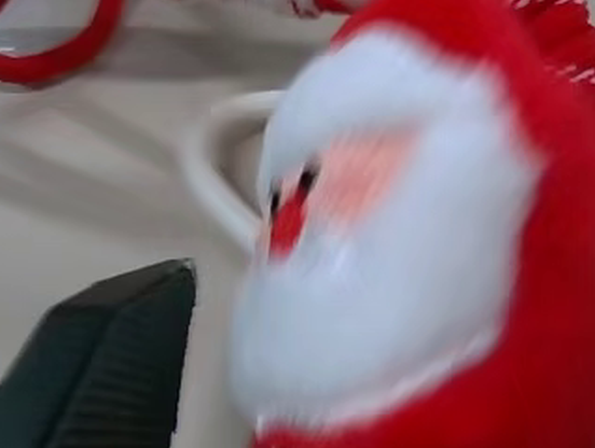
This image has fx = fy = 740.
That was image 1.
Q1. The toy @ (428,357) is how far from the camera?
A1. 7.2 cm

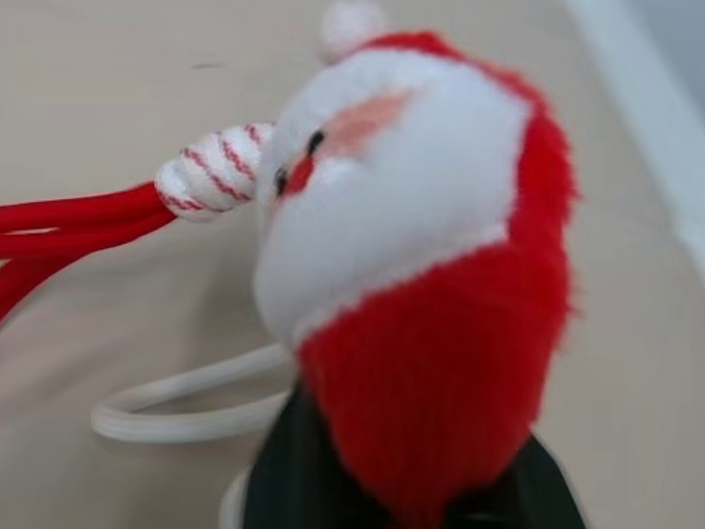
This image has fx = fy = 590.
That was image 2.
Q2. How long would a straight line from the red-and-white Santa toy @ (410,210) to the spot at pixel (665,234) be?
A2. 27.0 cm

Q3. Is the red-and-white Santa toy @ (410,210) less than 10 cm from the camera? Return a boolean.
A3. True

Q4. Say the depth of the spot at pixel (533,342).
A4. 5.9 cm

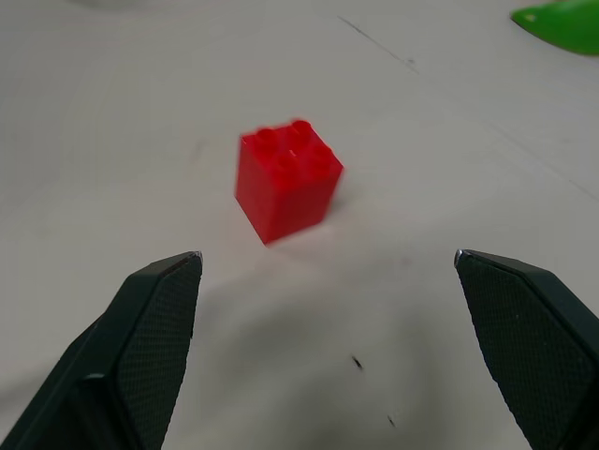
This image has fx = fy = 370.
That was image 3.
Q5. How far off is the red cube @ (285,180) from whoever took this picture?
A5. 13.0 cm

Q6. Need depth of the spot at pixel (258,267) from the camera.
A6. 14.6 cm

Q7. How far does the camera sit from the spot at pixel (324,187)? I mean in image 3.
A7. 13.9 cm

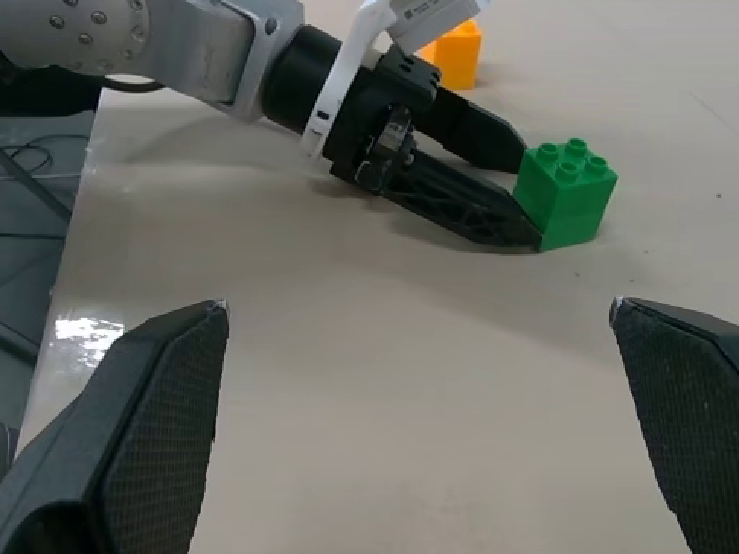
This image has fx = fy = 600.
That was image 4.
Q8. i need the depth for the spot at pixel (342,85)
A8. 24.3 cm

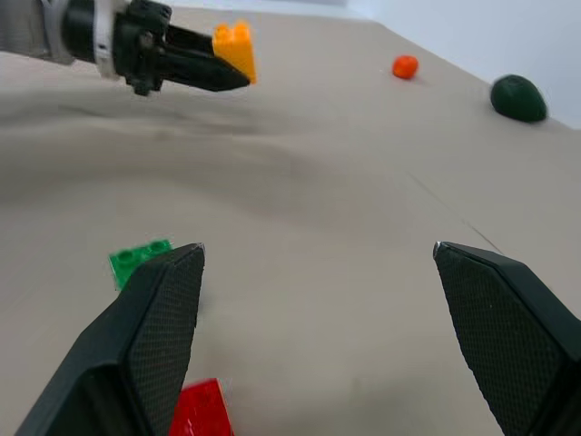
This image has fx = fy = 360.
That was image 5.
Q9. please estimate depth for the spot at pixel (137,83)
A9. 28.9 cm

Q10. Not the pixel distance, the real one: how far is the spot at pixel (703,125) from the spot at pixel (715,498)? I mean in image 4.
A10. 35.7 cm

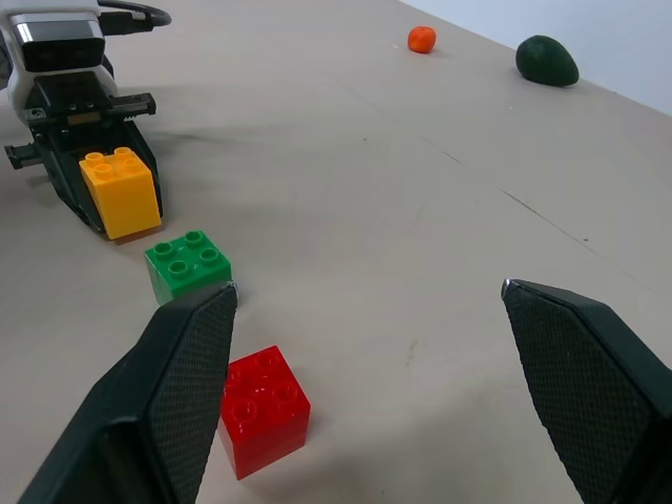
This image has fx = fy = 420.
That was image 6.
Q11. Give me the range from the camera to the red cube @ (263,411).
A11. 14.5 cm

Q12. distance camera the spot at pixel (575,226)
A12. 31.0 cm

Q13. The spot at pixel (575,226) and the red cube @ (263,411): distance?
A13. 27.5 cm

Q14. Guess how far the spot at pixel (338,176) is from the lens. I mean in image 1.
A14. 8.3 cm

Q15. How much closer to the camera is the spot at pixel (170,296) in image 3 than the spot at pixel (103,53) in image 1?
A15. 8.4 cm

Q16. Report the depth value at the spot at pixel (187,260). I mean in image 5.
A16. 8.7 cm

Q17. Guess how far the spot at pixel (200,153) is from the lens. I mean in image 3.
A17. 17.5 cm

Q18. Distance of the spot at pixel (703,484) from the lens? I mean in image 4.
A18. 7.8 cm

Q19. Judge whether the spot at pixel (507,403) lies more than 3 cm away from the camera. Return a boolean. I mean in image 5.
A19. True

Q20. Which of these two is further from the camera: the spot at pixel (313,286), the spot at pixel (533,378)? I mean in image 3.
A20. The spot at pixel (313,286)

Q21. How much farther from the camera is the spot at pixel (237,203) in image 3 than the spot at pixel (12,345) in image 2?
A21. 3.4 cm

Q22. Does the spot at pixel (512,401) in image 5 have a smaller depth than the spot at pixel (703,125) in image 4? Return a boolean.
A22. True

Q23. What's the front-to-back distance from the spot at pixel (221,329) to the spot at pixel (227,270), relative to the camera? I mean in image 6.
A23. 11.1 cm

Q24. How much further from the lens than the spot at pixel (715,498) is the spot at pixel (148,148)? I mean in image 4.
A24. 23.7 cm

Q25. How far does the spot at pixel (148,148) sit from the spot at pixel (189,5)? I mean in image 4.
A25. 9.7 cm

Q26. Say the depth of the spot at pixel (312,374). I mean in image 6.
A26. 19.6 cm

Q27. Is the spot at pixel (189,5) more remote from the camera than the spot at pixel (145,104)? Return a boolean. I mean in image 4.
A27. False

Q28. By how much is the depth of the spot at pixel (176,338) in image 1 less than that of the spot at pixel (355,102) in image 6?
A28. 34.7 cm

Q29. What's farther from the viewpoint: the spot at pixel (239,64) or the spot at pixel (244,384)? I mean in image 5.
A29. The spot at pixel (239,64)

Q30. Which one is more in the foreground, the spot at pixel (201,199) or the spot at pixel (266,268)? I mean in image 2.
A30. The spot at pixel (266,268)

